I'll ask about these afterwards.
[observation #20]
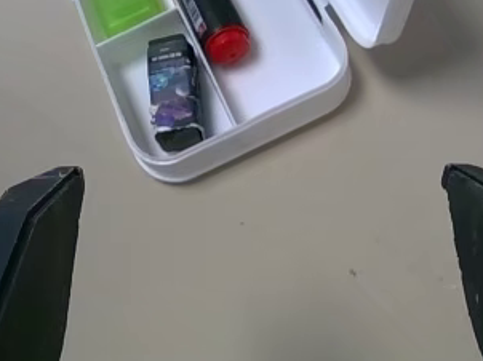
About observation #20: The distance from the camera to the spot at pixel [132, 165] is 23.6 cm.
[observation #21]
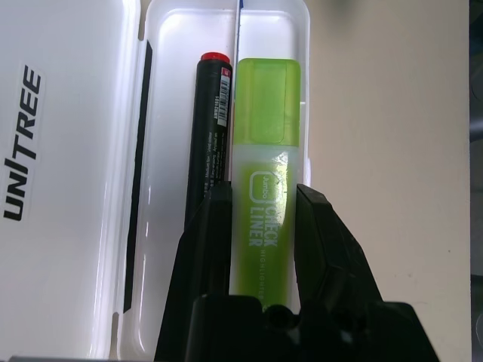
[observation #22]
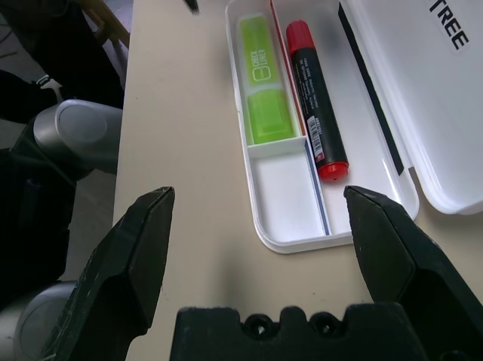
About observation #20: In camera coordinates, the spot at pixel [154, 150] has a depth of 23.4 cm.
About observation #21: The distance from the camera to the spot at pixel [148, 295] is 14.6 cm.
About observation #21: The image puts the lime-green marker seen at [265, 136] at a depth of 10.6 cm.
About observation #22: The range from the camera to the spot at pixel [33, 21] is 58.1 cm.
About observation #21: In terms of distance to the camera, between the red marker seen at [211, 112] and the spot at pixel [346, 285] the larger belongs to the red marker seen at [211, 112].
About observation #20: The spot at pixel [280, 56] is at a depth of 23.6 cm.
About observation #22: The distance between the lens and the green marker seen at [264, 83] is 19.4 cm.
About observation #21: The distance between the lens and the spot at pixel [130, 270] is 14.7 cm.
